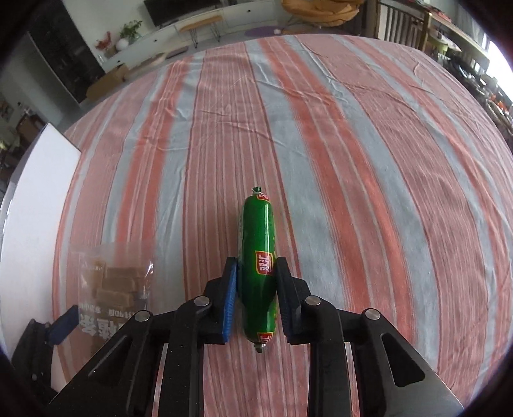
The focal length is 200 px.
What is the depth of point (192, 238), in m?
0.145
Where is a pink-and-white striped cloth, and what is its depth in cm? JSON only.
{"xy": [385, 173], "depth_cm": 13.8}
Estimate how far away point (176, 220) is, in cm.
15.4
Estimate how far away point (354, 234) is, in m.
0.125
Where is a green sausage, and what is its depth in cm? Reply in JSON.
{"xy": [257, 255], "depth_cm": 10.7}
